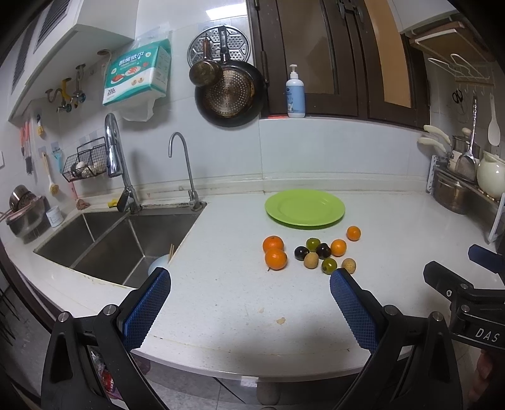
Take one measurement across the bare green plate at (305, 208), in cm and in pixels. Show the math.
True span ≈ 21.9 cm
Edge pixels: (264, 207), (345, 210)
Span in pixels = √((345 − 264)² + (210 − 207)²) = 81 px
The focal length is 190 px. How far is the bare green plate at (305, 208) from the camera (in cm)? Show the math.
Depth = focal length × true span ÷ span in pixels = 190 × 21.9 ÷ 81 = 51.4 cm
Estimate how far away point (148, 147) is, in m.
0.64
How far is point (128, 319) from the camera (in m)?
0.06
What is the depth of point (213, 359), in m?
0.19
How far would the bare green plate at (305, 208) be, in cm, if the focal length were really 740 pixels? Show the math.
Depth = focal length × true span ÷ span in pixels = 740 × 21.9 ÷ 81 = 200.1 cm
